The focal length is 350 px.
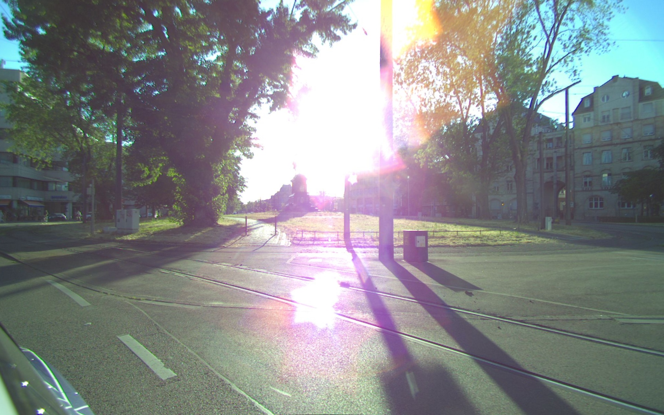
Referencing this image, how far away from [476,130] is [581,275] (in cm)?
2819

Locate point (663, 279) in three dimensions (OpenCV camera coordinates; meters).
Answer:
(6.87, 1.46, 7.04)

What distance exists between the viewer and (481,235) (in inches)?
729

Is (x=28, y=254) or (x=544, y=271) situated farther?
(x=28, y=254)

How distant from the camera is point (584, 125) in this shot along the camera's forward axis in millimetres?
65758

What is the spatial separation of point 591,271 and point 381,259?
494cm

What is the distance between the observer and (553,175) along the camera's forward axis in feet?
230

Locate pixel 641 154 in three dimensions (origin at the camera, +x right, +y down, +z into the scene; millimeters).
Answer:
(53867, -8659, 59116)

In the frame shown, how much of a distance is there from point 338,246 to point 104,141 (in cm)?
3689

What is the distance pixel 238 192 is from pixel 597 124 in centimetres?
6965

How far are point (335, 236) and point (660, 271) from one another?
499 inches

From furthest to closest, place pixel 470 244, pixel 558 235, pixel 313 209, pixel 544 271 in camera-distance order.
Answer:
pixel 313 209, pixel 558 235, pixel 470 244, pixel 544 271

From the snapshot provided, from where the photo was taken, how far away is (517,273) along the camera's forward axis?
784cm

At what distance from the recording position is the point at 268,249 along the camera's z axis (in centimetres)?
1428

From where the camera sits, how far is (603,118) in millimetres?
63172

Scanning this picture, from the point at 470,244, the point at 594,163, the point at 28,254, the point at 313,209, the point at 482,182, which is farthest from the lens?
the point at 594,163

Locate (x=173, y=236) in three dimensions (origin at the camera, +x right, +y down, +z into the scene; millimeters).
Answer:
(-7685, 1470, 17265)

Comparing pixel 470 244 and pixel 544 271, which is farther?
pixel 470 244

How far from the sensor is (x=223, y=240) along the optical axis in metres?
16.5

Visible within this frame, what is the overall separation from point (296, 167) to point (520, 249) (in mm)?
44849

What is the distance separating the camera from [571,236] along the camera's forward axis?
20303 millimetres

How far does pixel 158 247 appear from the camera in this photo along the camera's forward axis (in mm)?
15318

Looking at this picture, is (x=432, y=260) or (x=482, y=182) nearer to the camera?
(x=432, y=260)
